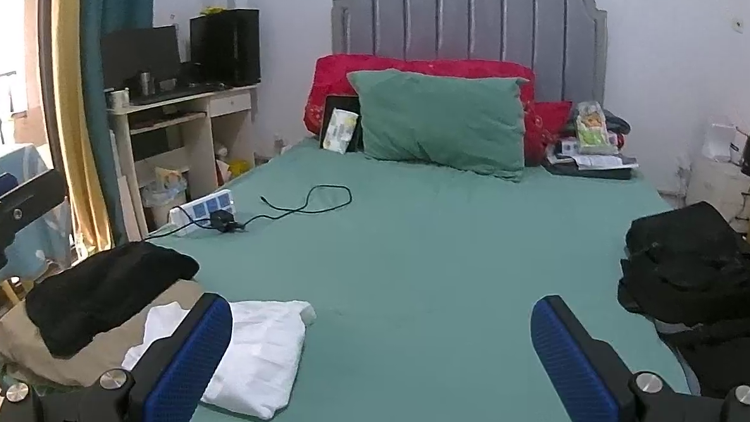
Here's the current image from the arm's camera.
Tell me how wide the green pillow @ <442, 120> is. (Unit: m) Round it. 0.31 m
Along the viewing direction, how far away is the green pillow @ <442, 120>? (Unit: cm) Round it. 133 cm
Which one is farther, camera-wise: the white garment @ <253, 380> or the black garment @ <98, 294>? the black garment
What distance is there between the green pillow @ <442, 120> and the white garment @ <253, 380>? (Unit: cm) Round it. 108 cm
